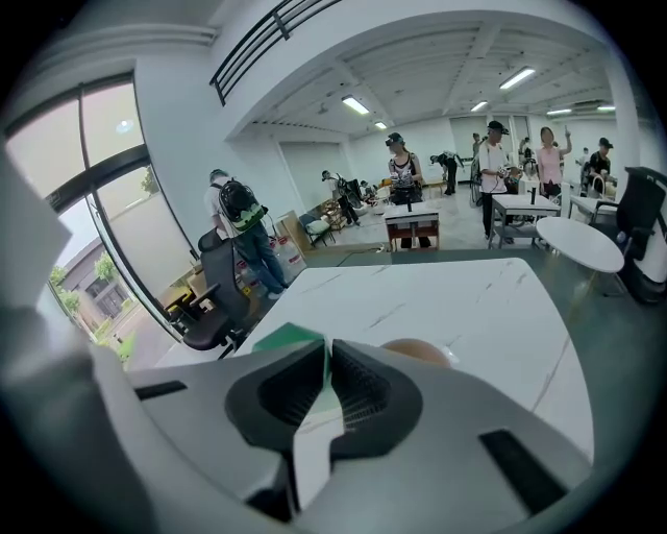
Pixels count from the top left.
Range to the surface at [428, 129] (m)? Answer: 3.666 meters.
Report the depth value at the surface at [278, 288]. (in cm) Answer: 184.0 centimeters.
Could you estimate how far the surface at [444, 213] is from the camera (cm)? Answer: 298.6 centimeters.
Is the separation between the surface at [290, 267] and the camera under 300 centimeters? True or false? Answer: True.
